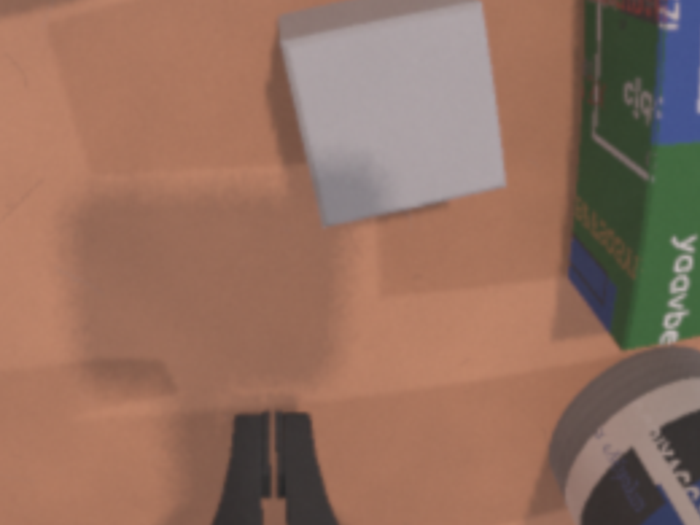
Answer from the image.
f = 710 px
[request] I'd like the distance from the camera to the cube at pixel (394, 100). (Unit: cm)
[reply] It's about 10.5 cm away.
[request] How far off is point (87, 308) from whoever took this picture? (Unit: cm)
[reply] Close to 15.2 cm.
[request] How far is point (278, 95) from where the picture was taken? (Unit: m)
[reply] About 0.134 m from the camera.
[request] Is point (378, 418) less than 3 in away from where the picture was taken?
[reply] No.
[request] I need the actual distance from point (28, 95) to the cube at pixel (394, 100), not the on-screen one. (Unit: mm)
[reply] Best guess: 75 mm.
